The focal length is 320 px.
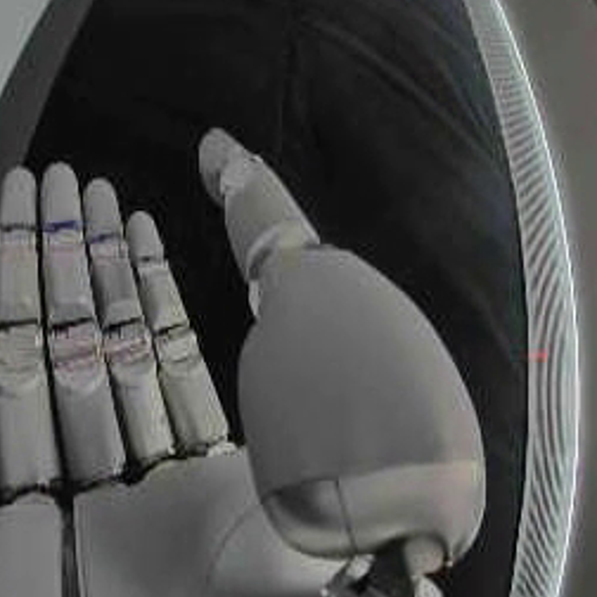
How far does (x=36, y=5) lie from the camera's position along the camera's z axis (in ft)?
0.518

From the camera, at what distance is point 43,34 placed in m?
0.204

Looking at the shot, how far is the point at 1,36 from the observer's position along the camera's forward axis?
131mm

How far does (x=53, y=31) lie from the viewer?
22.0 cm
